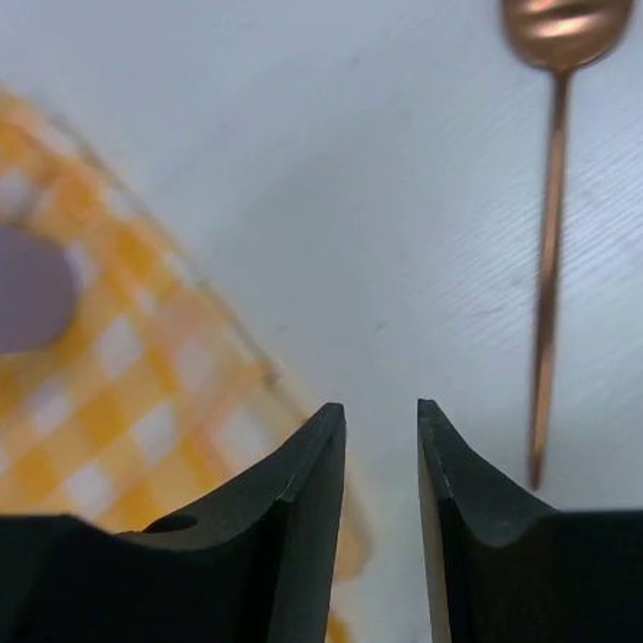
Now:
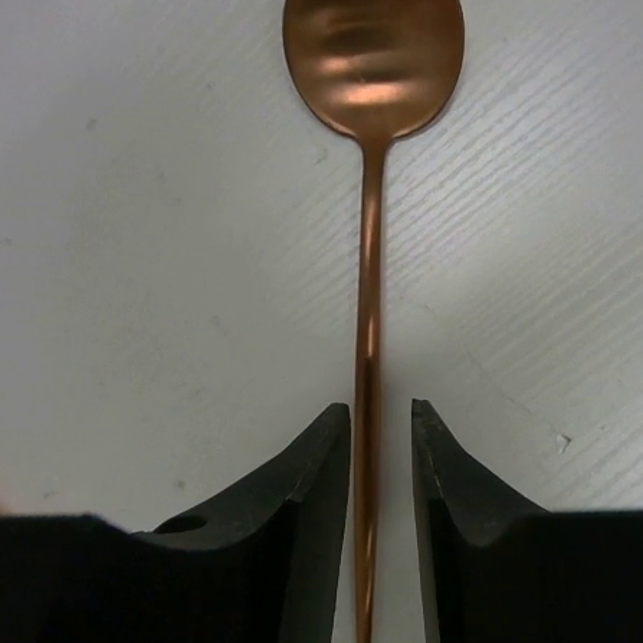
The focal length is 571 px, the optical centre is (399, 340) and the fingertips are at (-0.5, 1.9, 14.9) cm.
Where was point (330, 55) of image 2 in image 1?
out of view
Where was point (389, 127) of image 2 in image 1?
[574, 57]
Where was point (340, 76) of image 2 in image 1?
[537, 14]
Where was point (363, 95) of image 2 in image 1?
[555, 29]
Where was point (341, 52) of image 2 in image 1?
out of view
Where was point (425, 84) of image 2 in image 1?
[604, 16]
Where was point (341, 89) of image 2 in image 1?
[538, 25]
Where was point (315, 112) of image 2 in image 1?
[516, 48]
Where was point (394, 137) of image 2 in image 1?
[578, 65]
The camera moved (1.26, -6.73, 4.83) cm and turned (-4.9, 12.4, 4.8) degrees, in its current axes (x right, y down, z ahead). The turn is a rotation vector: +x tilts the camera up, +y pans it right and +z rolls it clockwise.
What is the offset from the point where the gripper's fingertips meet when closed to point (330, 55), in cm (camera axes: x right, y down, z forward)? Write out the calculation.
Match in image 1: out of view, so can't triangulate
Estimated depth ≈ 15.6 cm
Right of the camera = (x - centre x) * depth / focal length = (330 - 399) * 15.6 / 571 = -1.9 cm
Down from the camera = (y - centre y) * depth / focal length = (55 - 340) * 15.6 / 571 = -7.8 cm
Offset = (right, down, depth) - fingertips = (-1.9, -7.8, 15.6) - (-0.5, 1.9, 14.9) = (-1.4, -9.7, 0.7) cm
Between the fingers? no
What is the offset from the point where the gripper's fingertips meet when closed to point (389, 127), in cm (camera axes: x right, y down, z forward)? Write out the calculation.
Match in image 1: (574, 57)
Lens distortion: small
Corrected for the turn = (574, 57) rotated by (4.9, -12.4, -4.8) degrees = (424, -3)
Shift in y = -3 - 127 = -130 px
Pixels from centre = -3 - 340 = -343 px
Depth = (focal length * move down - pixels from centre * move ahead) / shift = (571 * (-6.73) - (-343) * 4.83) / (-130) = (-3842.83 - (-1656.69)) / (-130) = -2186.14 / (-130) = 16.8 cm
Right of the camera = (x - centre x) * depth / focal length = (389 - 399) * 16.8 / 571 = -0.3 cm
Down from the camera = (y - centre y) * depth / focal length = (127 - 340) * 16.8 / 571 = -6.3 cm
Offset = (right, down, depth) - fingertips = (-0.3, -6.3, 16.8) - (-0.5, 1.9, 14.9) = (0.2, -8.2, 1.9) cm
Between the fingers? no
